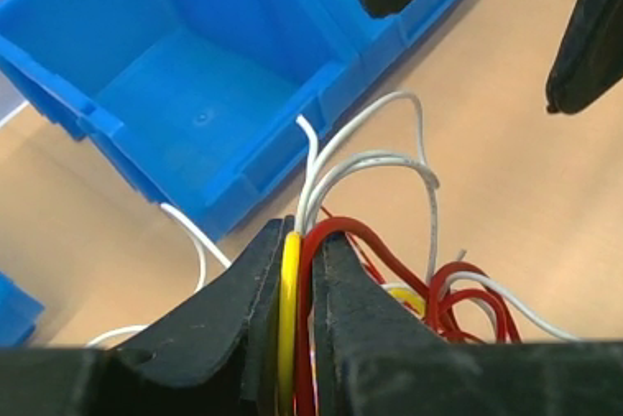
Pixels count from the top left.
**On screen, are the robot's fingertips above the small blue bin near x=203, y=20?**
no

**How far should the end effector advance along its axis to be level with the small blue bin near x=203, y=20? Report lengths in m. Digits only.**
0.35

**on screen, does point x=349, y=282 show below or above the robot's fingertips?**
below

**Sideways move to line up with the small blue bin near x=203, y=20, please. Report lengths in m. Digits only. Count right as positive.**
-0.10

